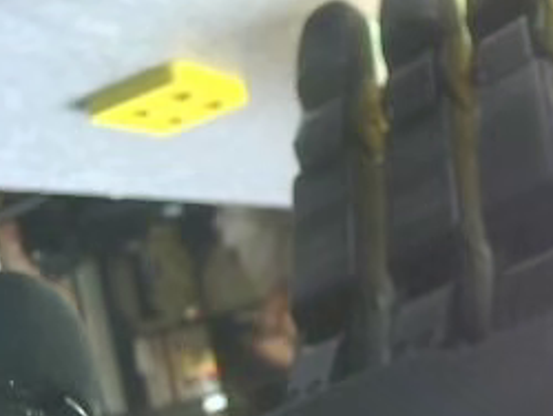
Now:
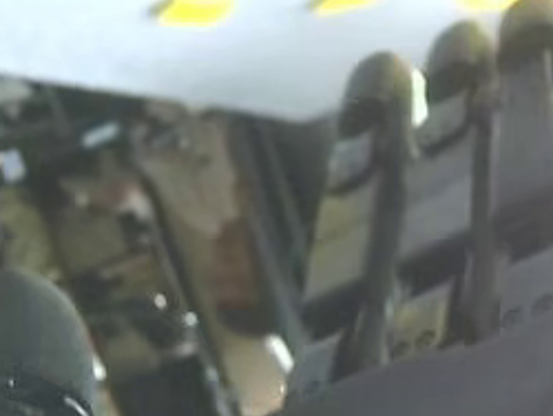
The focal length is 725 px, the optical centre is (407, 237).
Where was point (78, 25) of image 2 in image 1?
[263, 168]
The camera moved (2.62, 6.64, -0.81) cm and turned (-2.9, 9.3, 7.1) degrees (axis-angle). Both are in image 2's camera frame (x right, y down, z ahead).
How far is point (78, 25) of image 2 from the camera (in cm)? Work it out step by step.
Match in image 1: (263, 168)
Lens distortion: small
Without the rotation = (263, 168) rotated by (2.9, -9.3, -7.1) degrees = (124, 153)
Parallax in y = 153 - 25 = 128 px
Pixels from centre = 153 - 237 = -84 px
Depth = (focal length * move down - pixels from centre * move ahead) / parallax = (725 * 6.64 - (-84) * (-0.81)) / 128 = (4814 - 68.04) / 128 = 4745.96 / 128 = 37.1 cm
